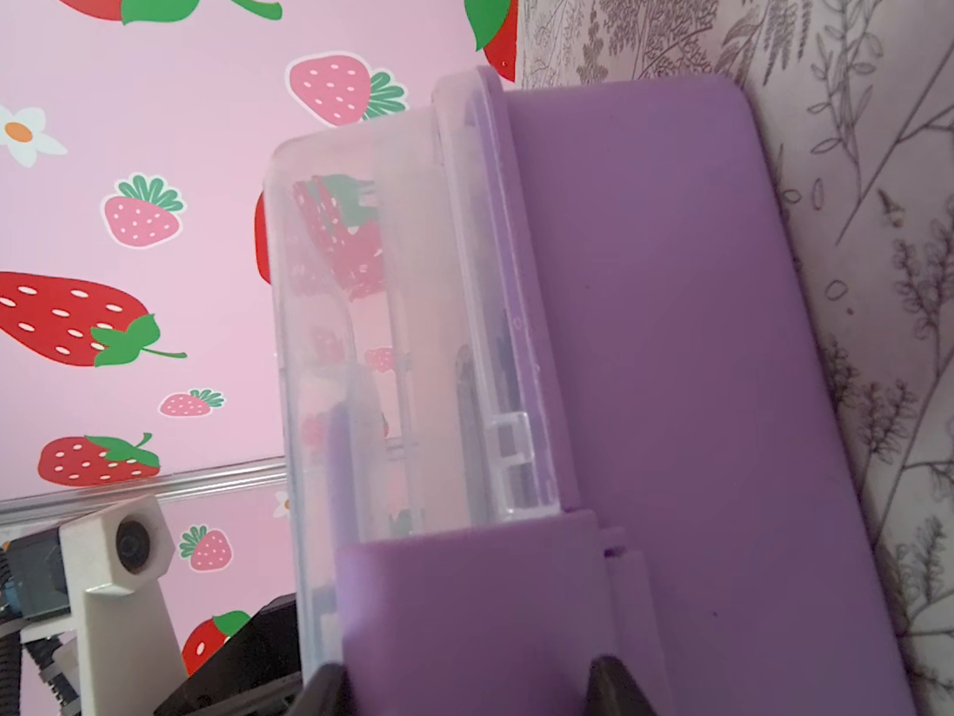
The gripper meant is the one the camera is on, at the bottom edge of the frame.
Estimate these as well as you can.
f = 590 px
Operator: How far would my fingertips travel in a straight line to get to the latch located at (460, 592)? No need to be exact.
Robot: 17 millimeters
